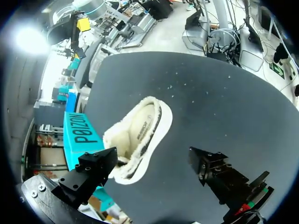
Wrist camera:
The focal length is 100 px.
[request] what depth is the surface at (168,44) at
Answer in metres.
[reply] Around 1.090 metres
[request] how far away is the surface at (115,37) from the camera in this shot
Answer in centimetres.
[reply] Around 203.0 centimetres
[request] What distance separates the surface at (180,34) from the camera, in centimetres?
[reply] Around 100.7 centimetres
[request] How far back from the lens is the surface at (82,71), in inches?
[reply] Around 38.4 inches
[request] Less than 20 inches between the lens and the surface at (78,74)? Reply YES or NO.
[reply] NO
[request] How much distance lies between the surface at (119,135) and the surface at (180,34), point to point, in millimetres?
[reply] Around 1506 millimetres
